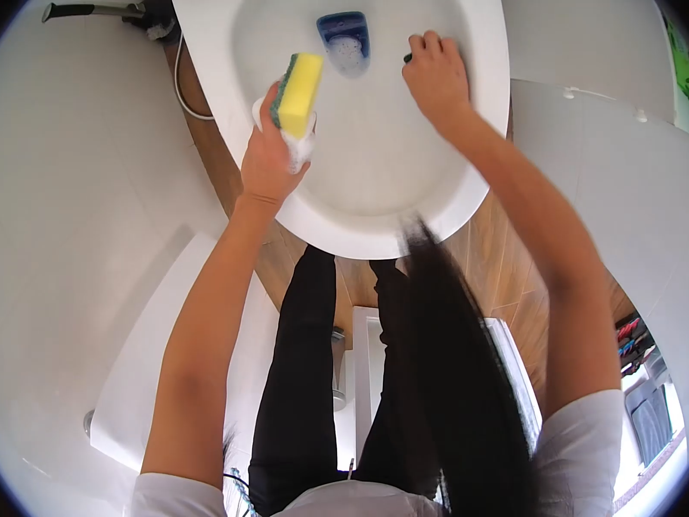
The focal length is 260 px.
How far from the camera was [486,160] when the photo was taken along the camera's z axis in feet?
0.71

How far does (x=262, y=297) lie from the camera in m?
0.94

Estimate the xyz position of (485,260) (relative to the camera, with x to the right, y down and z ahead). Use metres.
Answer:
(0.512, 0.010, 0.859)

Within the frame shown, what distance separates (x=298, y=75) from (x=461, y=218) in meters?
0.27

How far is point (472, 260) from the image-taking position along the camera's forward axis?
858 millimetres

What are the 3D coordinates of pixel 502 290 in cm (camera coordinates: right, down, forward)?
(65.9, 13.4, 95.0)

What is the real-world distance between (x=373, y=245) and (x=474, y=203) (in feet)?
0.51

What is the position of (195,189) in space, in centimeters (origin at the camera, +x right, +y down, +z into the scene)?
(-38.0, -17.6, 58.0)

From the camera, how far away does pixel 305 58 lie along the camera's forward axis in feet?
0.60

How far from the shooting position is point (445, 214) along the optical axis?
333mm

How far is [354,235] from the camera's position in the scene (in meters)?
0.36

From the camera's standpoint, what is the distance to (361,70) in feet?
1.22

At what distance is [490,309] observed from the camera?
101.3cm

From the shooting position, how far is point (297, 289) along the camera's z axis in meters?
0.57
